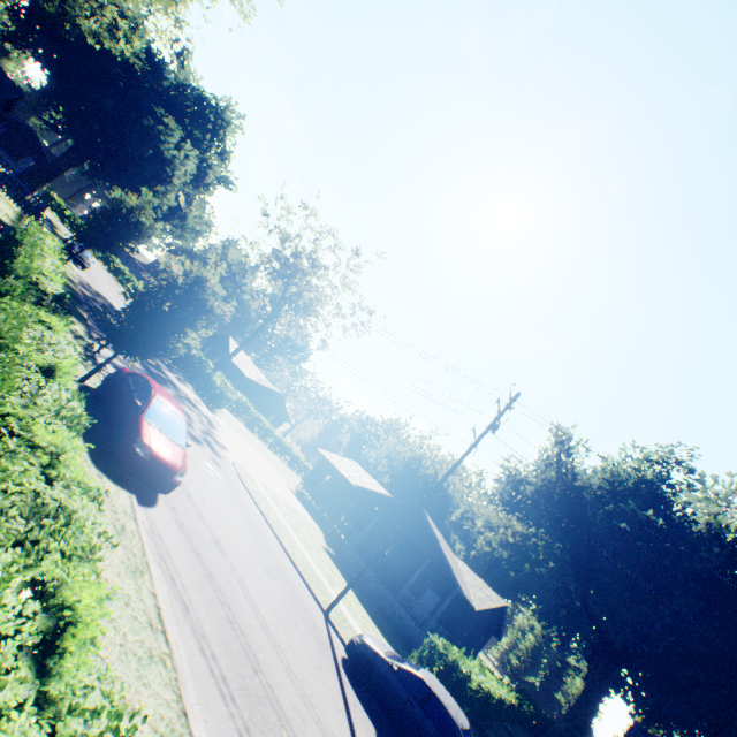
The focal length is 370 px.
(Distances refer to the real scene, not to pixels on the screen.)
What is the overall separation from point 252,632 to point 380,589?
19464mm

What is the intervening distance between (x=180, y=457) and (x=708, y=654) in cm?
4768

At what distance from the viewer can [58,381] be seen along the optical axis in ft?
17.2

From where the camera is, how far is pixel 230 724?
217 inches

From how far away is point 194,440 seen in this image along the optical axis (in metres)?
17.7

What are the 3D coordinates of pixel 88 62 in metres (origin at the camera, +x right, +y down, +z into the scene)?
(-26.61, -29.01, 34.97)

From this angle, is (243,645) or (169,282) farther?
(169,282)

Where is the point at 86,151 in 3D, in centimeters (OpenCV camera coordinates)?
(-3226, -2487, 4222)

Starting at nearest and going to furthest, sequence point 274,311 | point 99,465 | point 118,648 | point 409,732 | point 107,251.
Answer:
point 118,648, point 99,465, point 409,732, point 107,251, point 274,311

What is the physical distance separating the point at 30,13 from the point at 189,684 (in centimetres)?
5795

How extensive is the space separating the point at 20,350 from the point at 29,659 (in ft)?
15.4

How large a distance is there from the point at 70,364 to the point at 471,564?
73.8m

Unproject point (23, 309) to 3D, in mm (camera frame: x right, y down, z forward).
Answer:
(-5473, -941, 5848)

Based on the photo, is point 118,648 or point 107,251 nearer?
point 118,648

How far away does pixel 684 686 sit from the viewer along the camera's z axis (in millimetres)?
34312

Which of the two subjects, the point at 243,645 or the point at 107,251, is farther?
the point at 107,251

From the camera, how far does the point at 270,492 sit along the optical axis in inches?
946

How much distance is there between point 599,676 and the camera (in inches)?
1625

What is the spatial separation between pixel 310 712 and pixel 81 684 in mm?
7482

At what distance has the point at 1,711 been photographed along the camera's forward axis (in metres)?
1.68

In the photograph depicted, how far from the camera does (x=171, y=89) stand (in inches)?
1757

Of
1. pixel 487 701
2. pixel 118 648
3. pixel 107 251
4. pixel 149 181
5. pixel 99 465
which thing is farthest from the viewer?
pixel 149 181

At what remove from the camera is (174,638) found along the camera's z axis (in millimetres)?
5973
